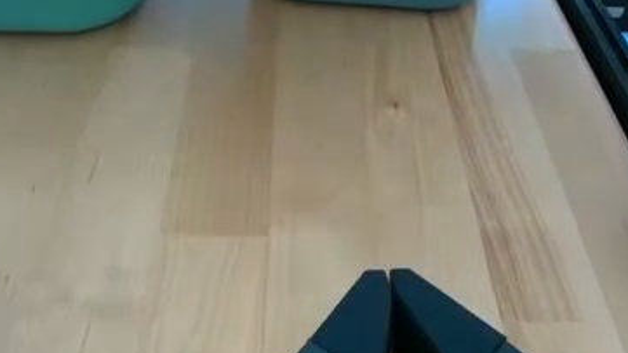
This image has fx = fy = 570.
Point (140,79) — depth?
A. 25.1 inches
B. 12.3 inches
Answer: B. 12.3 inches
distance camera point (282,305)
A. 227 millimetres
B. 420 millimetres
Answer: A. 227 millimetres
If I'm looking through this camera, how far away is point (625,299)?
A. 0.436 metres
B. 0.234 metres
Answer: B. 0.234 metres
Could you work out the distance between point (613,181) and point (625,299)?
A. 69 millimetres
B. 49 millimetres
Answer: A. 69 millimetres
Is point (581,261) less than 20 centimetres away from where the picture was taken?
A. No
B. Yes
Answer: A. No
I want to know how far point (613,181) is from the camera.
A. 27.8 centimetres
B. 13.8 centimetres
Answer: A. 27.8 centimetres
